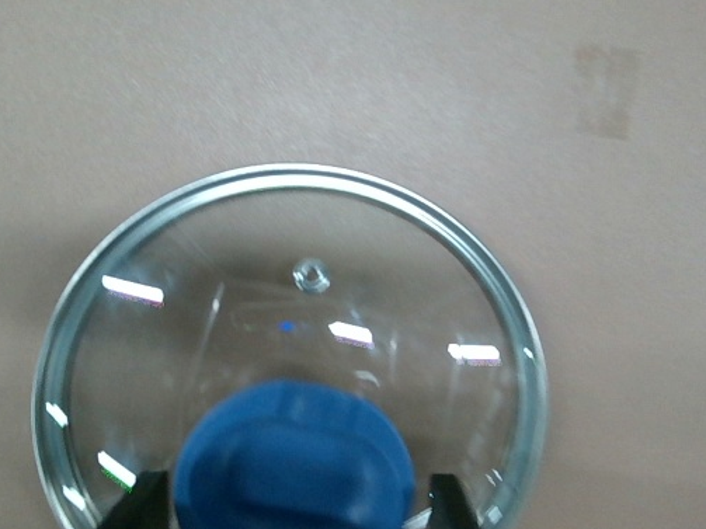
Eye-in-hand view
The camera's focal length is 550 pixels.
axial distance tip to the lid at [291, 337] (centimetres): 2.1
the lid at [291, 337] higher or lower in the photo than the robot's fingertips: higher
